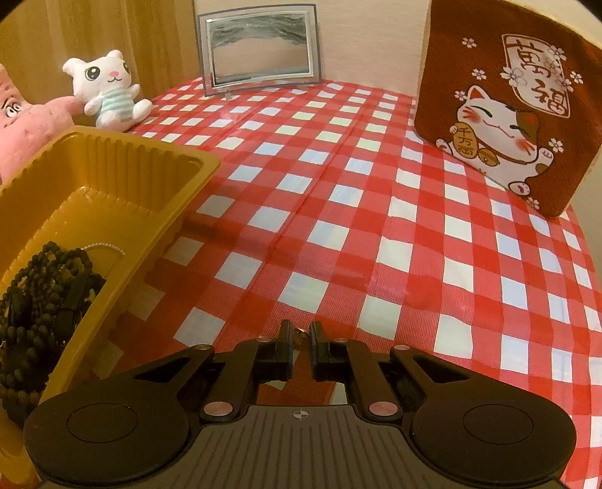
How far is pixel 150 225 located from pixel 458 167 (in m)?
0.328

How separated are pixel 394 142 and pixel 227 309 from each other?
0.285 m

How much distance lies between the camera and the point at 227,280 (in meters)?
0.198

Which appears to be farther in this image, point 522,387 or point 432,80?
point 432,80

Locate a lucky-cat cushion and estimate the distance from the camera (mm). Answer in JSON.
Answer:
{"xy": [504, 109], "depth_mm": 216}

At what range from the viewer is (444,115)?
0.281 meters

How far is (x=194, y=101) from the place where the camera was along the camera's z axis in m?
0.444

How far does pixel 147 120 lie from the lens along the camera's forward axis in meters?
0.407

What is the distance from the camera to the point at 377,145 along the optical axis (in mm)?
315

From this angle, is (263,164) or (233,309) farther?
(263,164)

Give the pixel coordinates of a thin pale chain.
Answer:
[112,246]

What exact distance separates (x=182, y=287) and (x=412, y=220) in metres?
0.197

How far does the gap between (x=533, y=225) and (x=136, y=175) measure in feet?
1.341

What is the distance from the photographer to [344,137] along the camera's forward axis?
12.91 inches

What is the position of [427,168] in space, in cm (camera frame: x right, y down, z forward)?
(14.5, -10.4, 28.5)

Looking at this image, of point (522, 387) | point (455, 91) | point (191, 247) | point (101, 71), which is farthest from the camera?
point (101, 71)

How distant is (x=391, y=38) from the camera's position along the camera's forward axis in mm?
386

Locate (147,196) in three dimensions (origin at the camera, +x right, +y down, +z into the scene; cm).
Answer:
(-14.6, -6.0, 23.4)

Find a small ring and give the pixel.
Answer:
(300,333)

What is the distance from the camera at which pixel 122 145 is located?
207mm
